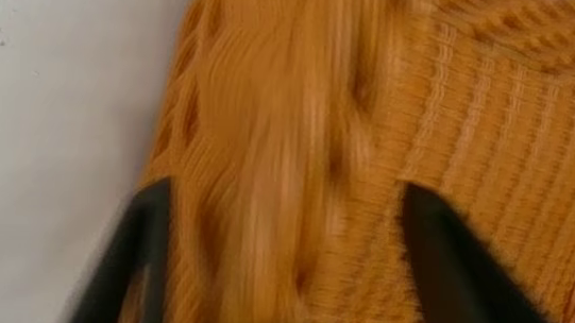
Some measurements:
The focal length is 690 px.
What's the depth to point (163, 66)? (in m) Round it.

Approximately 0.16 meters

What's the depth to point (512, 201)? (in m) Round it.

Approximately 0.24 meters

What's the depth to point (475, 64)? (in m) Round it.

Approximately 0.21 meters

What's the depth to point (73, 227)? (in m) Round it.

Approximately 0.16 meters

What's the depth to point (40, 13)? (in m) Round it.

Approximately 0.14 meters

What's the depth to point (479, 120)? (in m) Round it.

Approximately 0.22 meters

